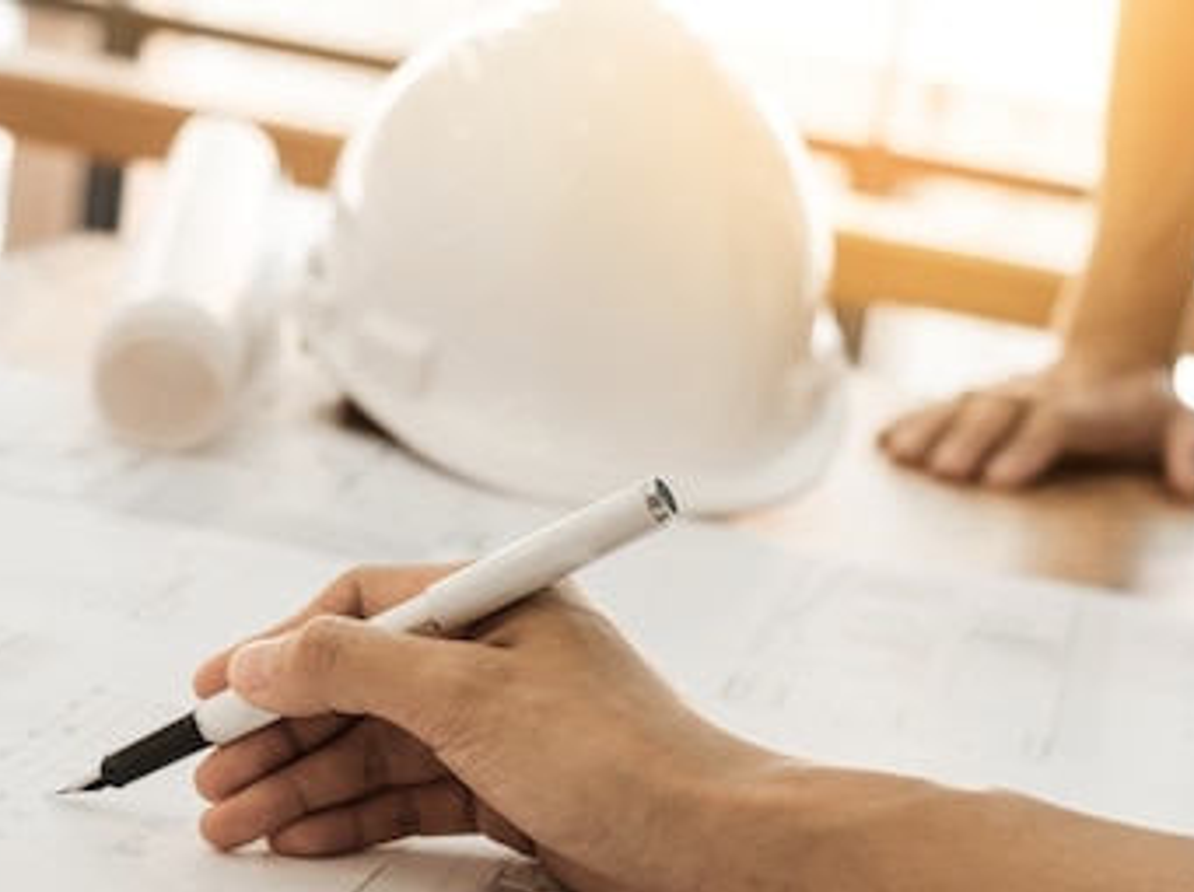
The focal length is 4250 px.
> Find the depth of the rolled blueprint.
Looks like 1.62 metres.
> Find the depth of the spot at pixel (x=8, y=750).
Looks like 1.24 metres.
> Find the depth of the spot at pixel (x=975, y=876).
Looks like 1.17 metres.
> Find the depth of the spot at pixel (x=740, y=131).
Looks like 1.63 metres.
